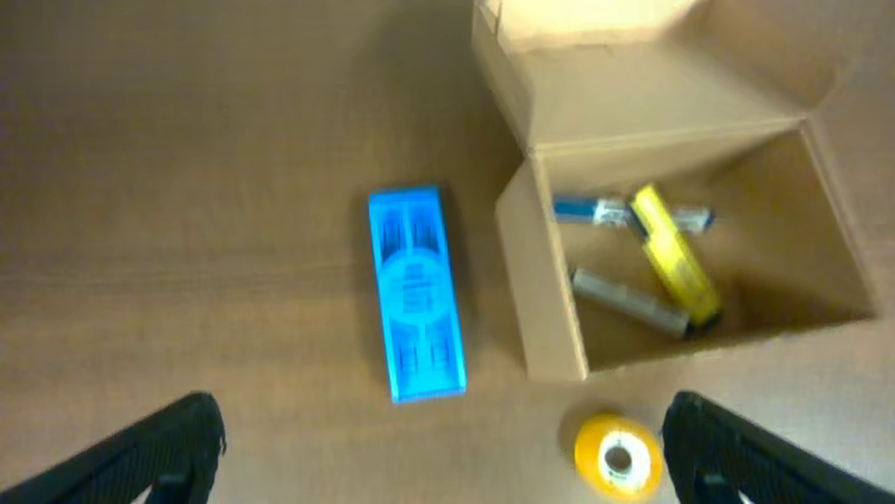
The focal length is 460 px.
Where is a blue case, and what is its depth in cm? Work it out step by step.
Location: (417, 293)
Opposite edges: (403, 188), (430, 398)
Size in pixels = √((430 - 403)² + (398 - 188)²) = 212 px
Physical size ≈ 15.5 cm
Distance from the camera = focal length · physical size / size in pixels = 460 · 15.5 / 212 = 33.6 cm
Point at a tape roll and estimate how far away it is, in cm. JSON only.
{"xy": [617, 452], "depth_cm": 33.1}
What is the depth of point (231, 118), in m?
0.360
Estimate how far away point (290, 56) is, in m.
0.378
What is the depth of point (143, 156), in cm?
34.5
